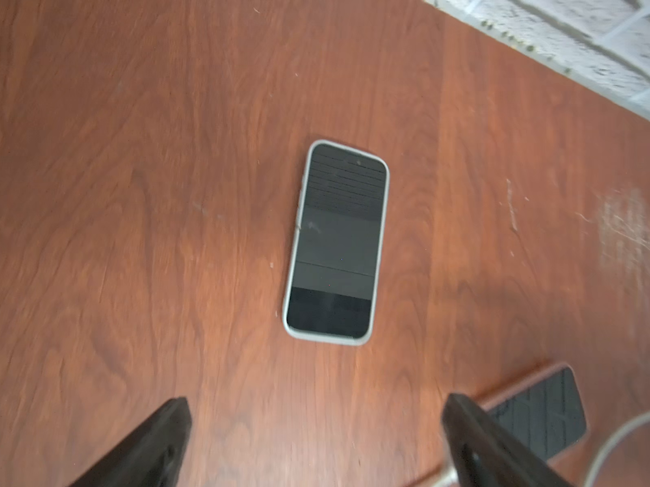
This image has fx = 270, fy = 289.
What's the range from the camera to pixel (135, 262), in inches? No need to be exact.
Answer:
About 7 inches.
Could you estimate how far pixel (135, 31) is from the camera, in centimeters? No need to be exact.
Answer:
About 20 centimeters.
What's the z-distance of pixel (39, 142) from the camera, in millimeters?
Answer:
About 174 millimeters.
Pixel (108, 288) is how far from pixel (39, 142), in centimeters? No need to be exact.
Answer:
About 10 centimeters.
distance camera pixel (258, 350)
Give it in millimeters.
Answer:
About 200 millimeters.
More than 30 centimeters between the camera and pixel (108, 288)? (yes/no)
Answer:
No.
